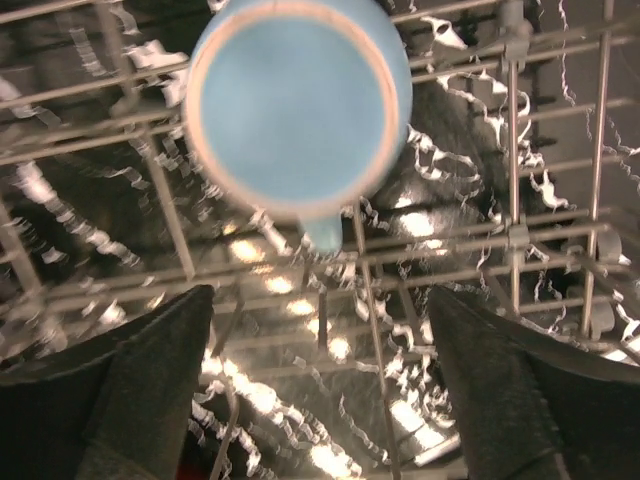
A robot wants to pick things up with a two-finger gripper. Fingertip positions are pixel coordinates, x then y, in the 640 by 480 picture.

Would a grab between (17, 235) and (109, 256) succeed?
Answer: No

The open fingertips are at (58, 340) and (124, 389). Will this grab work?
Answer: No

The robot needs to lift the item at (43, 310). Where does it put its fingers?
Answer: [[18, 285], [90, 339]]

